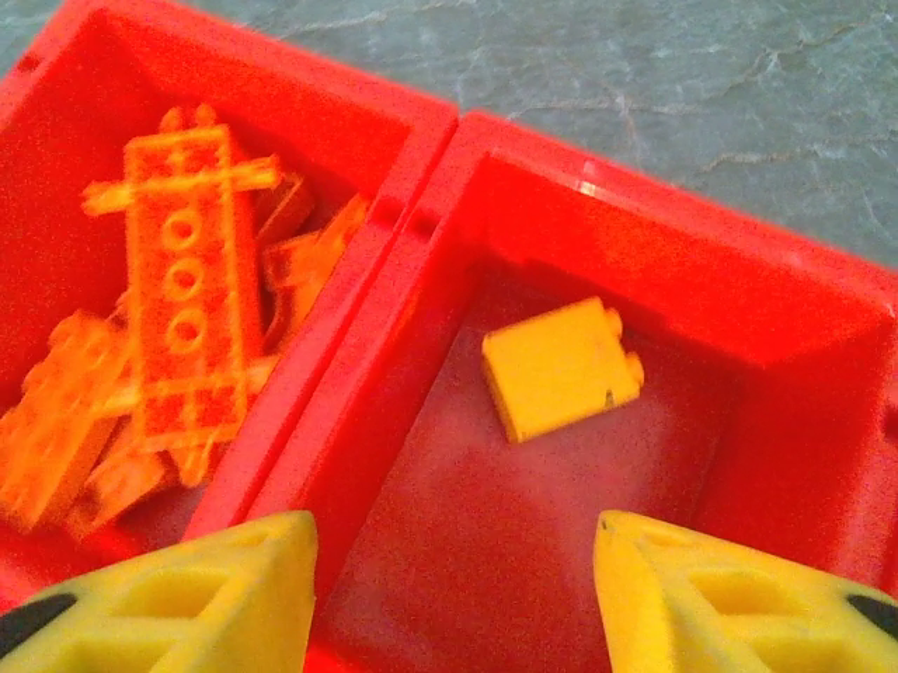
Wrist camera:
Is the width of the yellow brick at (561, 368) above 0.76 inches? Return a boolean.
true
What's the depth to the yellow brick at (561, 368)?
6.5 inches
